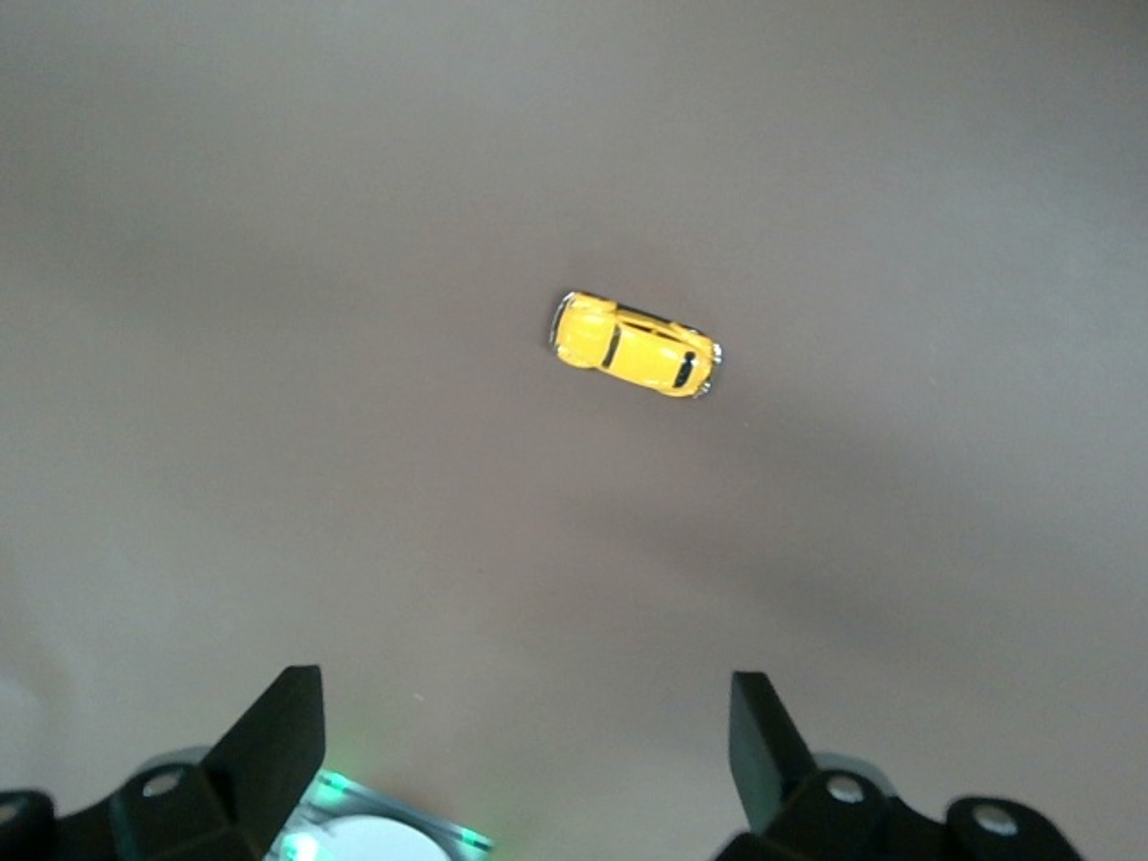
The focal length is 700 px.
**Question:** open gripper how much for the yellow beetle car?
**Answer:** For the yellow beetle car, the width is 4.4 cm.

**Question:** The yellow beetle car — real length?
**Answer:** Physically, the yellow beetle car is about 11.2 cm in length.

